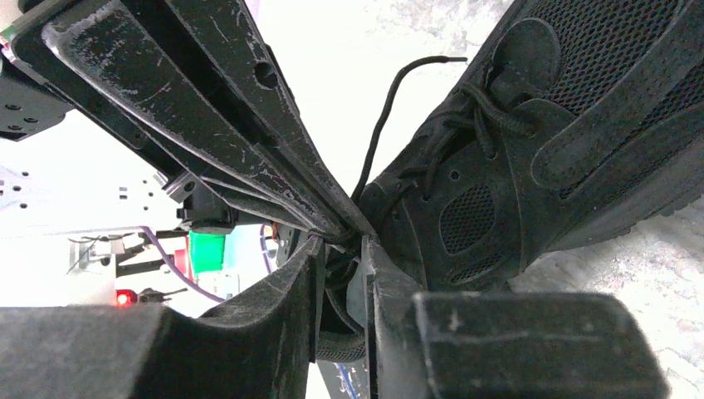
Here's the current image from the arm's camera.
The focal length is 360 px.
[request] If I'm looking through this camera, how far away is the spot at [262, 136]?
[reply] 5.1 inches
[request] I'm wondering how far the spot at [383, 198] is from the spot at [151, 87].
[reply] 3.7 inches
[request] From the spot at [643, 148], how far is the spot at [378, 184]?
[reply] 3.8 inches
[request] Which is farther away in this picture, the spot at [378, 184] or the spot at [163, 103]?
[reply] The spot at [378, 184]
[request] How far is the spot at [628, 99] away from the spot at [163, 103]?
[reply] 5.5 inches
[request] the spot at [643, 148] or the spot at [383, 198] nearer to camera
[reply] The spot at [643, 148]
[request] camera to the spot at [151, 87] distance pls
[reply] 4.2 inches
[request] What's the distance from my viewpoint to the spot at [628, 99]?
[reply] 4.2 inches
